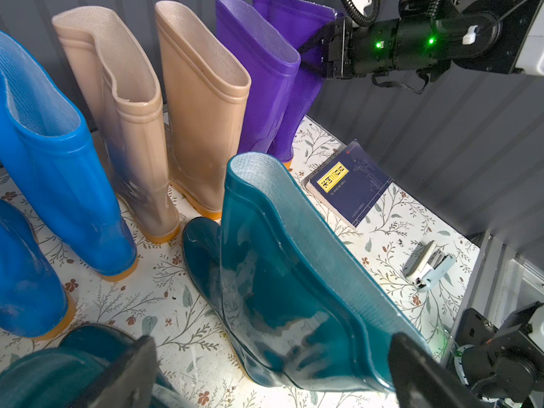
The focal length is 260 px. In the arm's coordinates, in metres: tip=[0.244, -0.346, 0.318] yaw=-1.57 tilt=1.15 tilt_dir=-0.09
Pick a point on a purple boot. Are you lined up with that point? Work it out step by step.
Purple boot: pixel (269, 59)
Going straight down, the gripper lands at: (225, 396)
Offset right in the image: about 0.004 m
Offset up in the image: about 0.278 m
Image right, in the arm's axes = (cos(yaw), sin(yaw)) = (cos(-1.57), sin(-1.57)) = (0.001, -1.000)
Image up, in the arm's axes = (-sin(yaw), cos(yaw)) = (1.000, 0.001)
Move = offset right * image right + offset up * image up = 0.004 * (0.001, -1.000) + 0.278 * (1.000, 0.001) = (0.278, -0.004) m
Target = tip + move = (0.244, -0.346) + (0.278, -0.004) = (0.522, -0.350) m
Distance to move = sqrt(0.278^2 + (-0.004)^2) = 0.278 m
Lined up (within 0.02 m)? 0.278 >= 0.02, so no
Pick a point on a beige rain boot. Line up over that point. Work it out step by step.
Beige rain boot: pixel (206, 76)
Going straight down, the gripper lands at: (225, 396)
Offset right in the image: about -0.059 m
Offset up in the image: about 0.235 m
Image right, in the arm's axes = (cos(yaw), sin(yaw)) = (cos(-1.57), sin(-1.57)) = (0.001, -1.000)
Image up, in the arm's axes = (-sin(yaw), cos(yaw)) = (1.000, 0.001)
Move = offset right * image right + offset up * image up = -0.059 * (0.001, -1.000) + 0.235 * (1.000, 0.001) = (0.235, 0.059) m
Target = tip + move = (0.244, -0.346) + (0.235, 0.059) = (0.479, -0.287) m
Distance to move = sqrt(0.235^2 + 0.059^2) = 0.242 m
Lined up before moving (within 0.02 m)? 0.242 >= 0.02, so no
